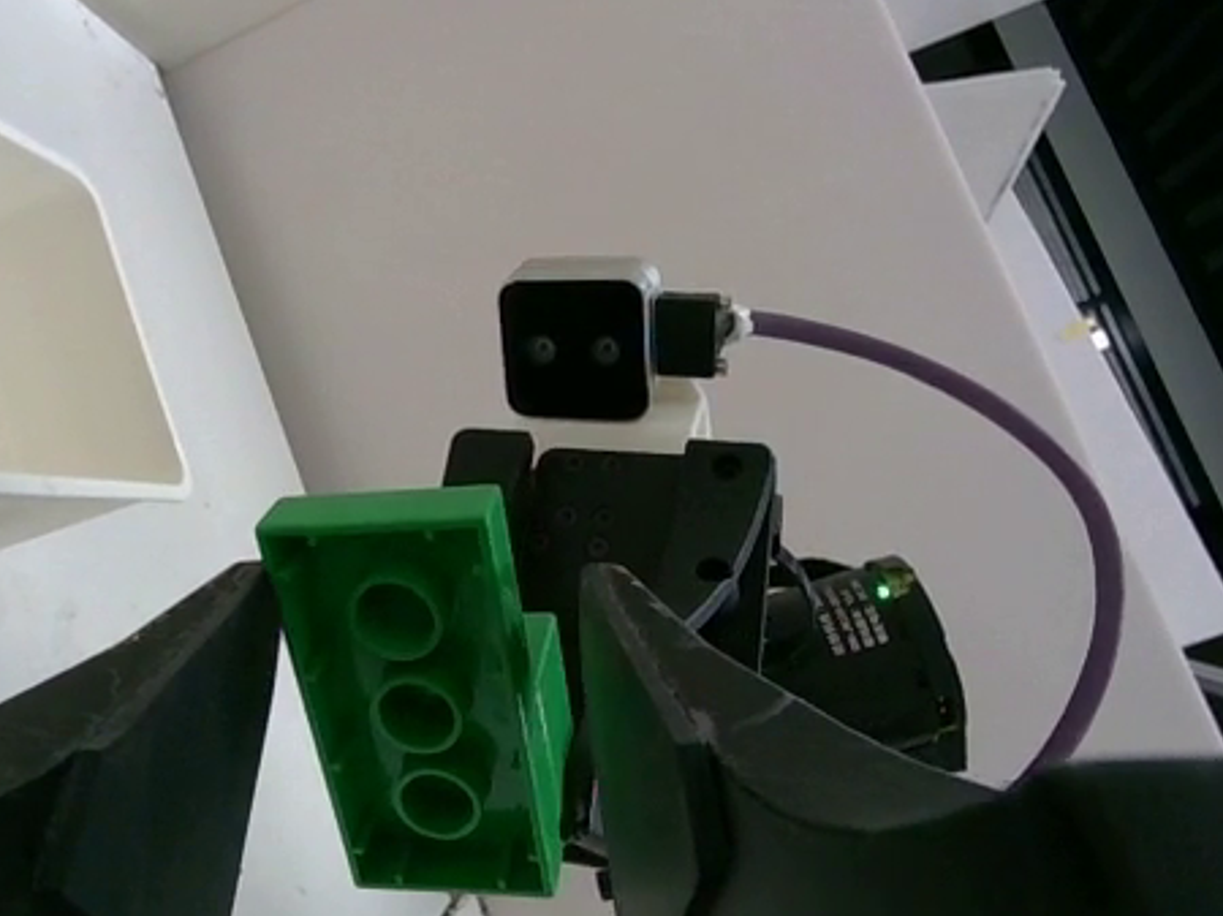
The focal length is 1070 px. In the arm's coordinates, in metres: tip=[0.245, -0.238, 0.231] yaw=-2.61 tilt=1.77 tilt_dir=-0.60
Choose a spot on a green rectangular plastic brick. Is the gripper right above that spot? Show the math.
Green rectangular plastic brick: at (433, 683)
Going straight down, the gripper lands: left of the picture
Error right in the picture: about 0.007 m
Error up in the picture: about -0.011 m
Picture right, in the arm's axes = (cos(yaw), sin(yaw)) = (cos(-2.61), sin(-2.61)) = (-0.862, -0.507)
Picture up, in the arm's axes = (-sin(yaw), cos(yaw)) = (0.507, -0.862)
Move = error right * picture right + error up * picture up = 0.007 * (-0.862, -0.507) + (-0.011) * (0.507, -0.862) = (-0.012, 0.006) m
New position = tip + move = (0.245, -0.238) + (-0.012, 0.006) = (0.233, -0.232) m
Length of the move = sqrt((-0.012)^2 + 0.006^2) = 0.013 m
Lined up (within 0.02 m)? 0.013 < 0.02, so yes
